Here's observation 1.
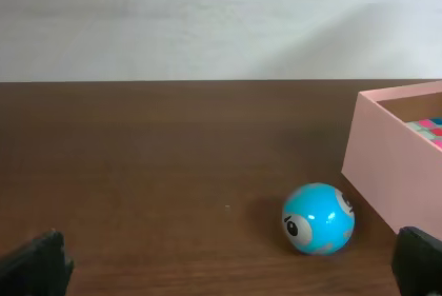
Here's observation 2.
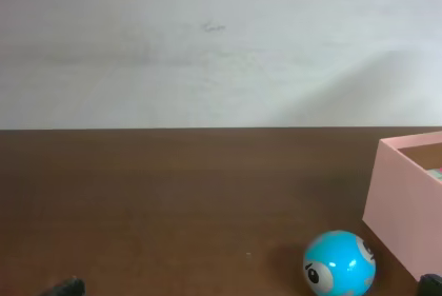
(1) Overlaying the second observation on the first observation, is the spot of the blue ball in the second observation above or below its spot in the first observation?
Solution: Below.
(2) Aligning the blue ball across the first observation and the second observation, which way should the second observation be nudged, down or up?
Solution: Up.
